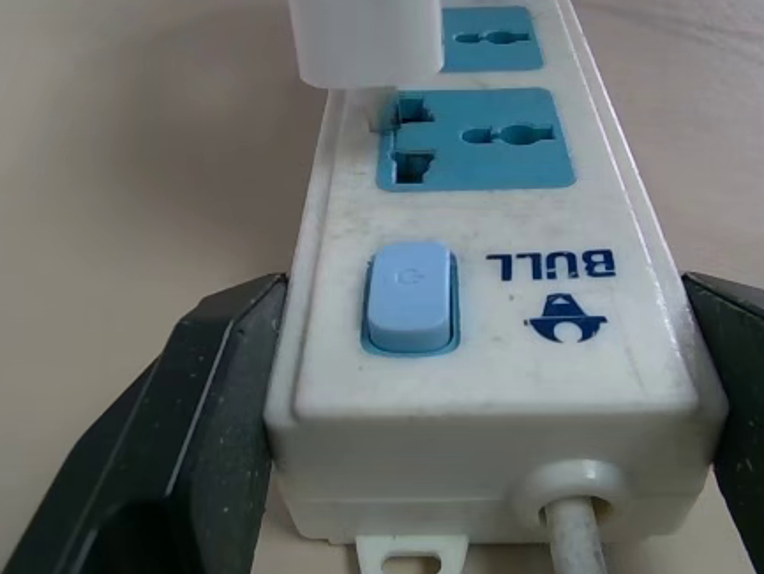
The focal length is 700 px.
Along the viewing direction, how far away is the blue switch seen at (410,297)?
91mm
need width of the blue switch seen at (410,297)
11mm
